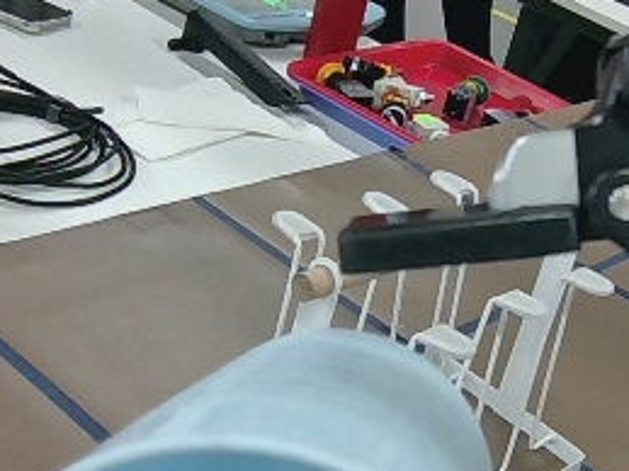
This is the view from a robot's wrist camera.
1. Find the depth of the spot at [433, 151]. Use centimeters. Answer in JSON.
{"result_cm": 110.3}
2. Work out whether the spot at [239, 1] or the spot at [586, 32] is the more distant one. Answer in JSON.
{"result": "spot at [586, 32]"}
3. I need the actual distance from the spot at [525, 372] to the spot at [433, 151], not the on-screen one. Use centimeters. Answer in JSON.
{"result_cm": 43.5}
4. Say the depth of the spot at [525, 372]. Use centimeters. Answer in JSON.
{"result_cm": 70.3}
5. From the camera's point of view, how much farther is the spot at [248, 93] than the spot at [137, 392] (centimeters)? Answer in JSON.
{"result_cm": 62.1}
6. What's the camera depth reading for the spot at [588, 319] (centimeters)? Answer in JSON.
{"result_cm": 88.4}
7. Compute the norm of the vector from the spot at [239, 1] to the spot at [137, 392]. Use centimeters. Answer in JSON.
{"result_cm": 89.9}
